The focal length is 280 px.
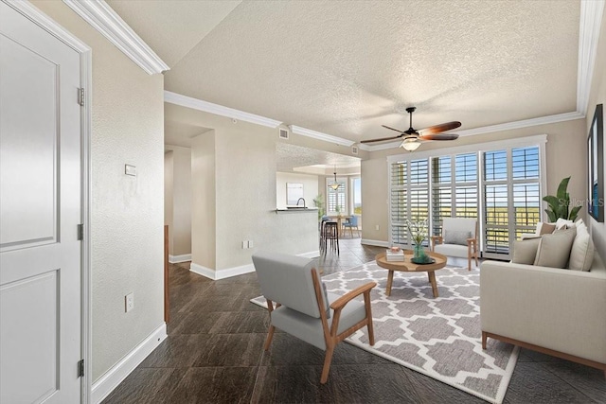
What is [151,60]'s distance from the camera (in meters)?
2.31

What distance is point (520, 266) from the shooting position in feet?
6.79

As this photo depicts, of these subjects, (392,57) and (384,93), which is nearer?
(392,57)

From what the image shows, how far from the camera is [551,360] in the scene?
6.77 feet

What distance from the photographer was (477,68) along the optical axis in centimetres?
312

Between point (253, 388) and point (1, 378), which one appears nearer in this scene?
point (1, 378)

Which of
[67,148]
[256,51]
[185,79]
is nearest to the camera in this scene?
[67,148]

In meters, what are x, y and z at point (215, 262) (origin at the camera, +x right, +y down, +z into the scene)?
(-1.39, 0.96, 4.39)

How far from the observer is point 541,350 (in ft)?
6.43

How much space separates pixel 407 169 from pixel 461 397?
5748 millimetres

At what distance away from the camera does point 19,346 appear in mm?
1316

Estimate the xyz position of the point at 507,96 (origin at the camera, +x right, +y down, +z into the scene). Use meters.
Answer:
(2.92, -1.52, 3.97)

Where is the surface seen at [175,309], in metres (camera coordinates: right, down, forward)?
(-1.47, 1.25, 3.20)

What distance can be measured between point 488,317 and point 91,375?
2794mm

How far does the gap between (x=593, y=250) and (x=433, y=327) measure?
1359mm

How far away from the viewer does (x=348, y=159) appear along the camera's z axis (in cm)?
777

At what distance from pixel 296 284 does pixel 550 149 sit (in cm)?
571

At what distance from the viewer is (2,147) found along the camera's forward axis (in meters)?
1.24

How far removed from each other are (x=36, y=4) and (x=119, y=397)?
2303 mm

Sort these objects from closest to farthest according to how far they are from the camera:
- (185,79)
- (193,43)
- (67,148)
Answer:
1. (67,148)
2. (193,43)
3. (185,79)

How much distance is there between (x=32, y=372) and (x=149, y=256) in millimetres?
1053

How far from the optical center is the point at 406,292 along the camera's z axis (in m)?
3.64

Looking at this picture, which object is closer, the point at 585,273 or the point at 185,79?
the point at 585,273
